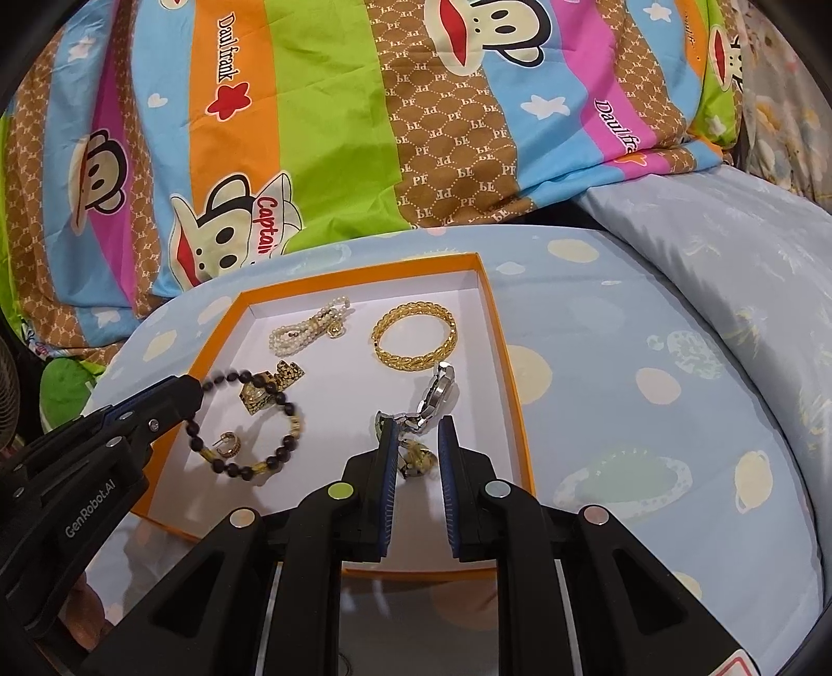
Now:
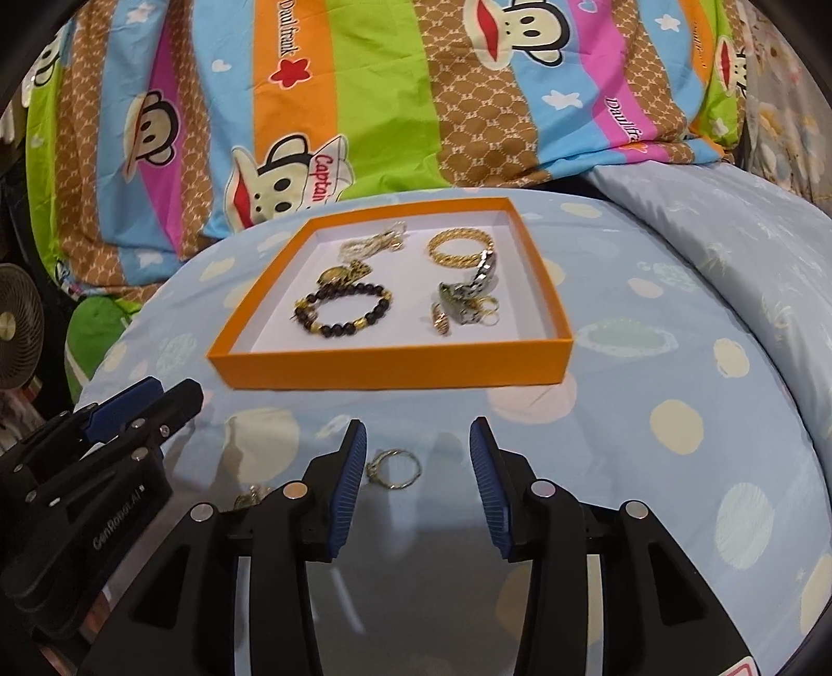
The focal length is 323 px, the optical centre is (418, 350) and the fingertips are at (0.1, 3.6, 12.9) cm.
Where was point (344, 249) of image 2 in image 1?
[275, 338]
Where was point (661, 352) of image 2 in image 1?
[670, 500]
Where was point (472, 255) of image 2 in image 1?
[427, 353]
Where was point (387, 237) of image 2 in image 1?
[325, 320]
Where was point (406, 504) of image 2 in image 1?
out of view
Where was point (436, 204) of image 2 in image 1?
[387, 268]
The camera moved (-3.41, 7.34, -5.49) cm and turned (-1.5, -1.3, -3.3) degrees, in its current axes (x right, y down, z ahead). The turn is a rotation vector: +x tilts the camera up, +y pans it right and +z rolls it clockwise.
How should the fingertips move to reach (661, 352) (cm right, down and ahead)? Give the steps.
Match in image 1: (670, 500)
Lens distortion: too large to triangulate
Depth ≈ 15.9 cm
Right of the camera ≈ 15.1 cm
Down from the camera ≈ 0.2 cm
From the fingertips = (right, down, depth) − fingertips = (15.1, 0.2, 15.9) − (0.1, 3.6, 12.9) = (15.0, -3.4, 3.0) cm
Between the fingers? no
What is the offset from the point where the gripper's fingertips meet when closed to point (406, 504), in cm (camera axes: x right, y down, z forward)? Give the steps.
Match in image 1: out of view, so can't triangulate
Depth ≈ 12.7 cm
Right of the camera ≈ -0.5 cm
Down from the camera ≈ 6.6 cm
From the fingertips = (right, down, depth) − fingertips = (-0.5, 6.6, 12.7) − (0.1, 3.6, 12.9) = (-0.6, 3.0, -0.2) cm
Between the fingers? no
